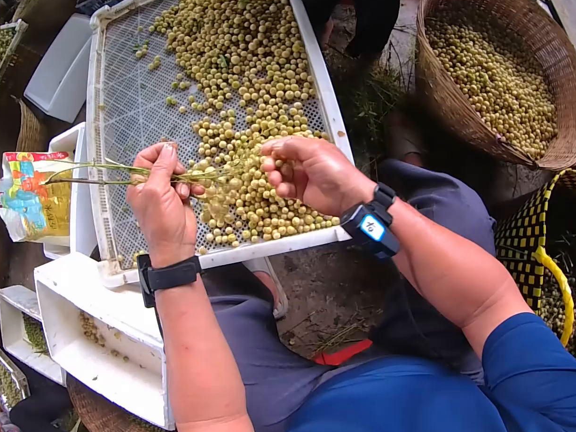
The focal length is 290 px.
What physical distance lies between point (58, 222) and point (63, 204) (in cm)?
6.4

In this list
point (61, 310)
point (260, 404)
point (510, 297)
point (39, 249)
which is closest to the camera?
point (510, 297)

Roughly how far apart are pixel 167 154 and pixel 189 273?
135 millimetres

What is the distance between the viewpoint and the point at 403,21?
87.7 centimetres

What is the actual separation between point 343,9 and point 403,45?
0.937 feet

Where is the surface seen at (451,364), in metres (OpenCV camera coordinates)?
(0.245, 0.221, 0.341)

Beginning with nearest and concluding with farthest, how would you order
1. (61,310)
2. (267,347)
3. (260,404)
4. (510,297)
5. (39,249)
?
(510,297)
(260,404)
(267,347)
(61,310)
(39,249)

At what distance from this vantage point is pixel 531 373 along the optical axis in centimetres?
16.1

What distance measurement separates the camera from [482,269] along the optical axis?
0.922 feet

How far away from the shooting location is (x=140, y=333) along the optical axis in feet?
1.507

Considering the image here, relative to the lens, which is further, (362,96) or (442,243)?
(362,96)

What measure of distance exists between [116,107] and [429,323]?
82.4 cm

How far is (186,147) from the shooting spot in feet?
1.928

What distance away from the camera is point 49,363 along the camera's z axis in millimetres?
792

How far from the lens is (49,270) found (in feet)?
1.717

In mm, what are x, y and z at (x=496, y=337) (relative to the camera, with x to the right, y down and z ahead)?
(224, 129, 230)

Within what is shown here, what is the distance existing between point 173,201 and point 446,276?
318 millimetres

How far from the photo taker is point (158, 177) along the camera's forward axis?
284 mm

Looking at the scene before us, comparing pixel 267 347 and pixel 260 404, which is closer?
pixel 260 404

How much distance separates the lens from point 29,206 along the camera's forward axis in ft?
1.938

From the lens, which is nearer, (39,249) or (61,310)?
(61,310)

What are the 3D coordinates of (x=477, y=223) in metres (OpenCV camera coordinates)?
(0.268, 0.008, 0.345)

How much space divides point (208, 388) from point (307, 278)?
0.593 m
